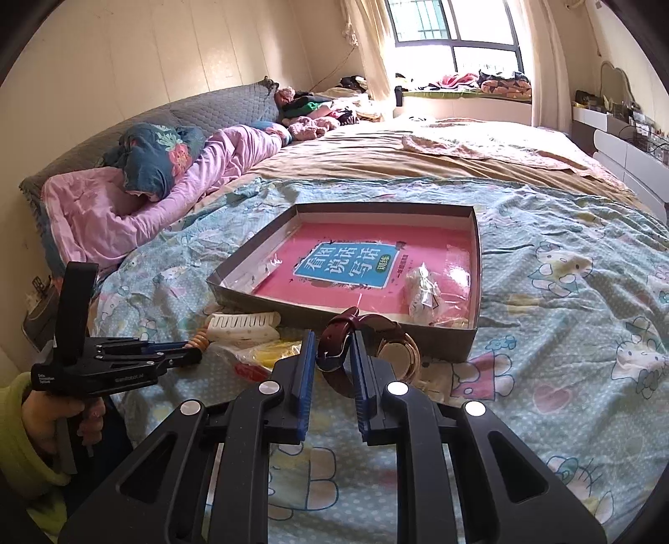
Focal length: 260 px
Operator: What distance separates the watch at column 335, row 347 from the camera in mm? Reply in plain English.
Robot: Depth: 119 mm.
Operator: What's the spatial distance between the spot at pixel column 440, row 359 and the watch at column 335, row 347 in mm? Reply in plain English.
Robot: Somewhere around 124 mm.
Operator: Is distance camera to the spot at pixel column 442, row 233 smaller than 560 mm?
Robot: Yes.
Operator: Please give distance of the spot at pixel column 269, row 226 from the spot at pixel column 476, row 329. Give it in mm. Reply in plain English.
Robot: It's about 333 mm.
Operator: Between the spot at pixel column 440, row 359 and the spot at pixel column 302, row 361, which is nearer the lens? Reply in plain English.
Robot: The spot at pixel column 302, row 361, I think.
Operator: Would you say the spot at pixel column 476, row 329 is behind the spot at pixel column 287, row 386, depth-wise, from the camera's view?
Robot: Yes.
